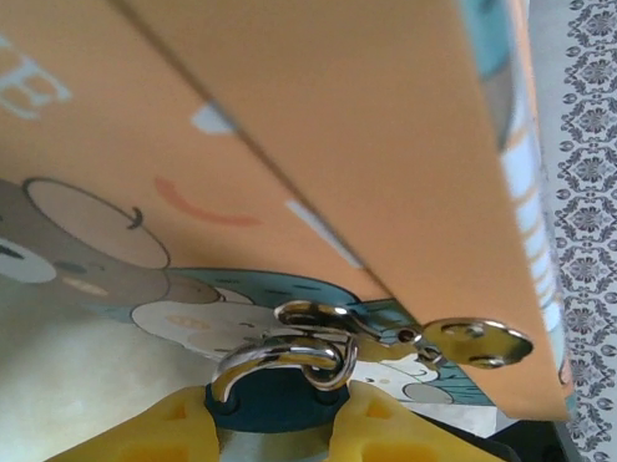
distance from camera to the metal clasp at <464, 340>: 6.9 centimeters
distance from camera to the point at <109, 406>: 11.5 centimeters
distance to the point at <585, 231> minus distance to the point at <46, 421>: 49.9 centimeters
the small teal padlock at <267, 399> observed depth: 8.1 centimeters
